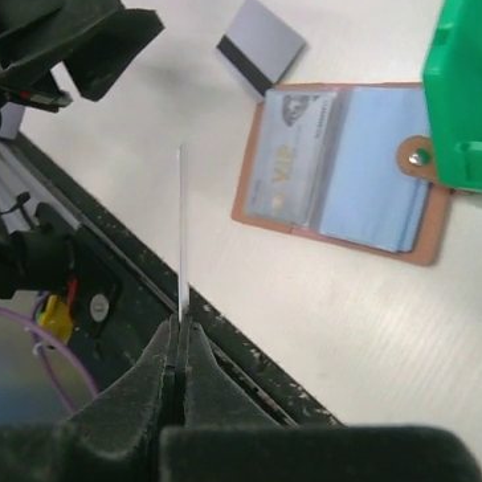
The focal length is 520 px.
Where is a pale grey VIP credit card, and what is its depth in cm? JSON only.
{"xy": [298, 118], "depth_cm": 35.8}
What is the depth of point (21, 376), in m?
0.643
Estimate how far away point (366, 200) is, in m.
0.316
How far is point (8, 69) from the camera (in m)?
0.298
